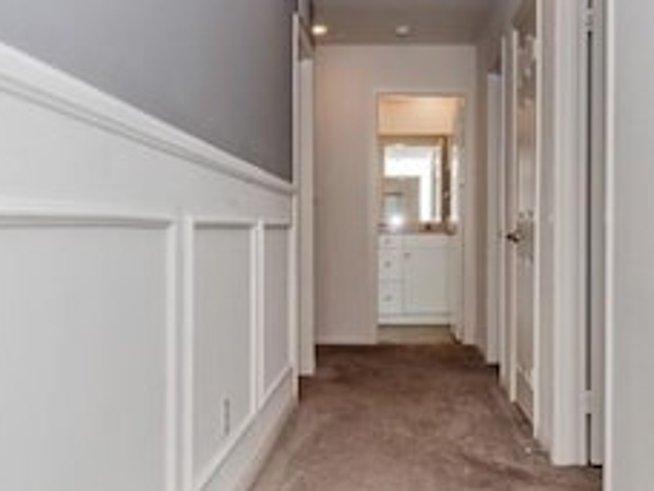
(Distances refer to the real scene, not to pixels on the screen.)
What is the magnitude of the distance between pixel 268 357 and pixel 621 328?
5.08 ft

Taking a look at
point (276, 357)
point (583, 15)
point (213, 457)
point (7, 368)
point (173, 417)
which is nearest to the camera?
point (7, 368)

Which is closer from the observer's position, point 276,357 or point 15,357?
point 15,357

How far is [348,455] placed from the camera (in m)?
3.36

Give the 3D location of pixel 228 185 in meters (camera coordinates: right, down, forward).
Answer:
(-0.28, -0.18, 2.62)

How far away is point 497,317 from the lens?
17.9 feet

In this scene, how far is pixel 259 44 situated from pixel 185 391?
169cm

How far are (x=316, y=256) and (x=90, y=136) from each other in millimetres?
5211

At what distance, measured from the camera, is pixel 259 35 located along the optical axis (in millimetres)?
3328

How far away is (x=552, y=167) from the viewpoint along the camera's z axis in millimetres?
3259

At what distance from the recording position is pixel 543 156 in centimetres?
342

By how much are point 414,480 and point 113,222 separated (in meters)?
1.80

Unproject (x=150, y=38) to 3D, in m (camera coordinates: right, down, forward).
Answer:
(-0.35, -0.42, 1.80)

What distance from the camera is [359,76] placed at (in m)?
6.58

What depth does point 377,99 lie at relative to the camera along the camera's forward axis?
657 centimetres

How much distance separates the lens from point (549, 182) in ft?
10.9

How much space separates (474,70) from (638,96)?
456 cm

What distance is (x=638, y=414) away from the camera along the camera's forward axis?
80.7 inches

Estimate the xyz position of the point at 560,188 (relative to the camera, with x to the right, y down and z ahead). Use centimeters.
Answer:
(84, -21, 310)

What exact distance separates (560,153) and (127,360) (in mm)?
1966

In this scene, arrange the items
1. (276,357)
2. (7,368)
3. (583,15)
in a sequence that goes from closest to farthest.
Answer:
(7,368)
(583,15)
(276,357)

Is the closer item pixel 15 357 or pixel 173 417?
pixel 15 357

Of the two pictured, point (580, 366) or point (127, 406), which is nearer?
point (127, 406)
